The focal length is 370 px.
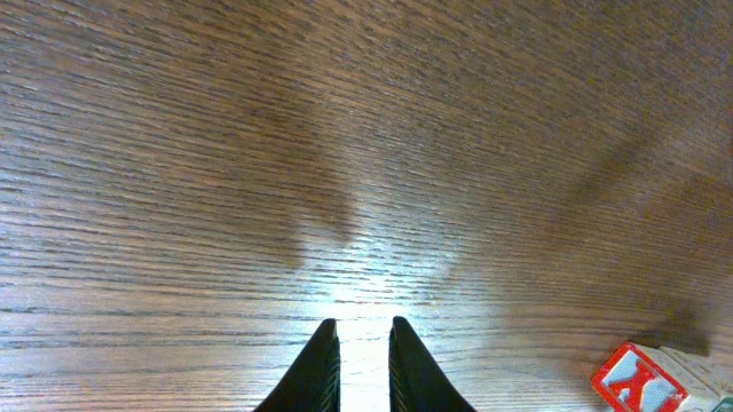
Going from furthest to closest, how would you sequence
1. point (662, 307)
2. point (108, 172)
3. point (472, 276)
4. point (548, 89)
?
point (662, 307), point (472, 276), point (548, 89), point (108, 172)

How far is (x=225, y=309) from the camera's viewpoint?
0.341 feet

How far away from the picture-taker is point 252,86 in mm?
81

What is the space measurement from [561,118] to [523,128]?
1.3 centimetres

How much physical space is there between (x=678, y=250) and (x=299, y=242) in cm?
16.4

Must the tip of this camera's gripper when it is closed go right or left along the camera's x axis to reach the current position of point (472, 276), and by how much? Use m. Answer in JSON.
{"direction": "right", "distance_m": 0.037}

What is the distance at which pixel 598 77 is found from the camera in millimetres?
107

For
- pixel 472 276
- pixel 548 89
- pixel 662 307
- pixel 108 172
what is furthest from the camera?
pixel 662 307

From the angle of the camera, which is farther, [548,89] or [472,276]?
[472,276]

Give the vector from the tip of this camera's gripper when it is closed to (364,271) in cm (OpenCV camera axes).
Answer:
(0.0, -1.4, 1.8)

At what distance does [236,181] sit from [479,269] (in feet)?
0.28

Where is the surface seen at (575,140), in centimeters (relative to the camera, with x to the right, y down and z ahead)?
(6.4, -2.1, 11.5)

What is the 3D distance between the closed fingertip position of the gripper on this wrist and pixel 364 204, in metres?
0.04

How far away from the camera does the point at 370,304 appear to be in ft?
0.39

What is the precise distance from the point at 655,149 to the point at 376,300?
0.11 m

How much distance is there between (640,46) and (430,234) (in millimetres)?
82

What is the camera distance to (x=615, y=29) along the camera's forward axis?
3.99 inches

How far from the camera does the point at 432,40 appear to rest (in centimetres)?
8.8

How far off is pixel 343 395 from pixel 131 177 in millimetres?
102

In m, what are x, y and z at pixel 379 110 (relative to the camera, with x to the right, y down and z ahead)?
(0.003, -0.024, 0.092)

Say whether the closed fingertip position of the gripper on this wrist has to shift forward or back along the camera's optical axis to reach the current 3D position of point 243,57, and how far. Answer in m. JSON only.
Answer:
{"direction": "back", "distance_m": 0.017}

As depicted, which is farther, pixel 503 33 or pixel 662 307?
pixel 662 307

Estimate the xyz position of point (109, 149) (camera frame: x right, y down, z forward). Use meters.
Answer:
(-0.055, -0.012, 0.078)

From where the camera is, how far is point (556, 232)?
131mm

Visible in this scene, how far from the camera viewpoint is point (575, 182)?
12.3cm

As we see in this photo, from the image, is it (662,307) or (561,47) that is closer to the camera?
(561,47)

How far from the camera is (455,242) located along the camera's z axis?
4.66 inches
